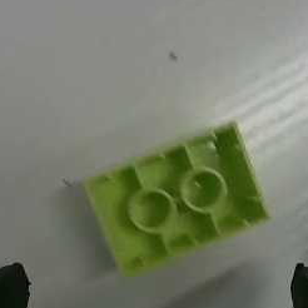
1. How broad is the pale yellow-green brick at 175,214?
About 3.0 cm.
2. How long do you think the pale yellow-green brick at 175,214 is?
About 4.7 cm.
